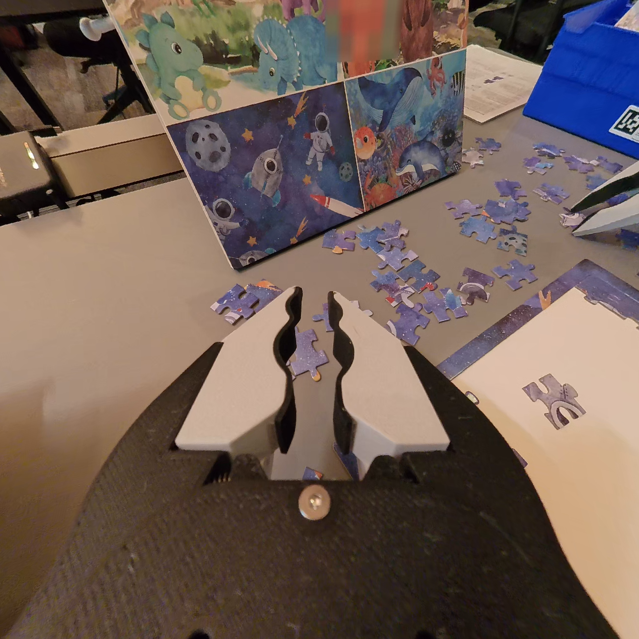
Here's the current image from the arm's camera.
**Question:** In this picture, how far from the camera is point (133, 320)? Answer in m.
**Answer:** 0.218

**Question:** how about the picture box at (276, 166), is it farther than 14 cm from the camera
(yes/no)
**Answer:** yes

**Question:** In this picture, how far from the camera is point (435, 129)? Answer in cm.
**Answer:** 29.0

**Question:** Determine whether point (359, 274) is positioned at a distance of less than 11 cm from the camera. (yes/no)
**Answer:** no

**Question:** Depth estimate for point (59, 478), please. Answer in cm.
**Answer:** 16.2

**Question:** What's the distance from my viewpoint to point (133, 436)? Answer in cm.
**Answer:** 6.5

